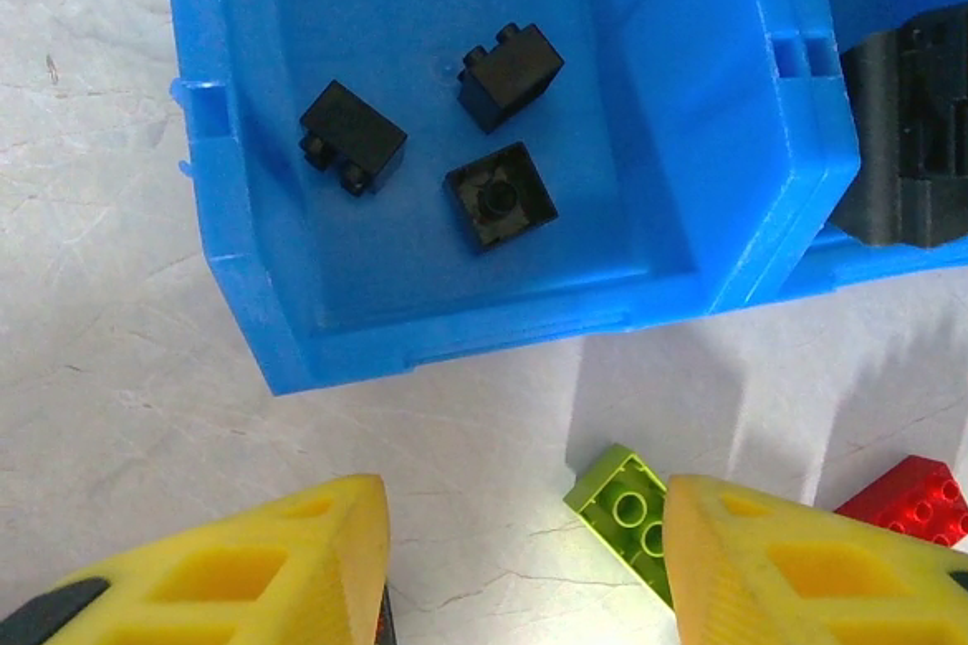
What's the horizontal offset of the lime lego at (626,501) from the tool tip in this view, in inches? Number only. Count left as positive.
-1.6
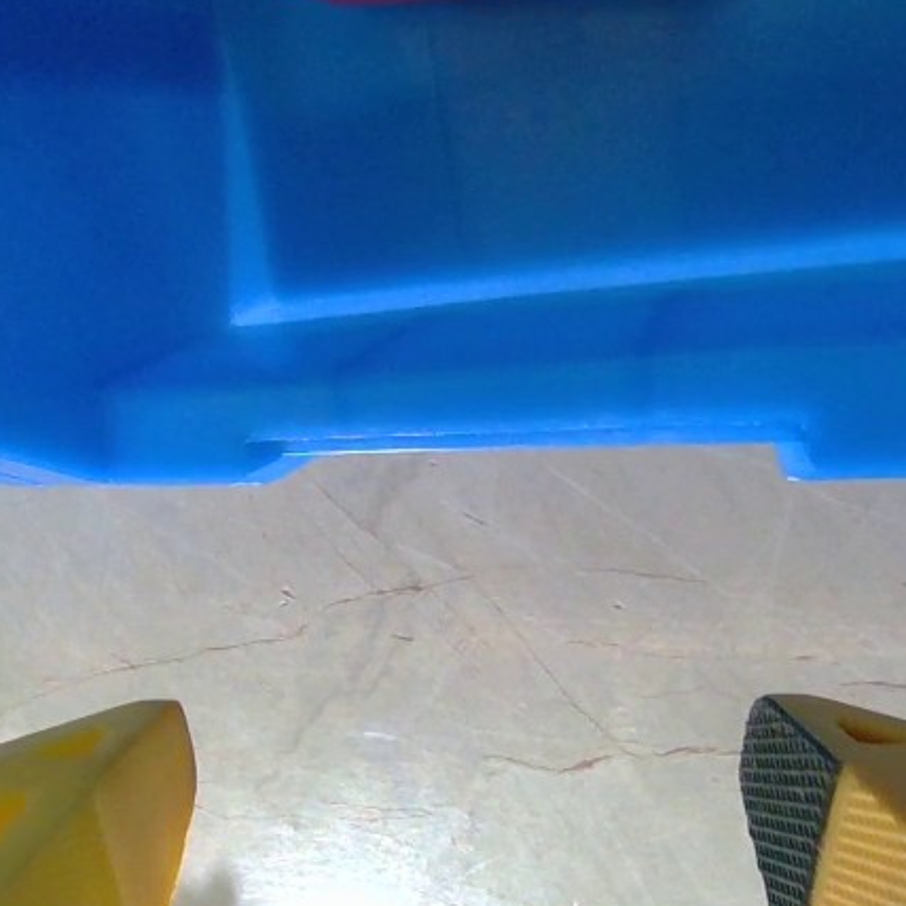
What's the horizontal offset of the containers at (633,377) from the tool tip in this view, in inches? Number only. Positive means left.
-0.7
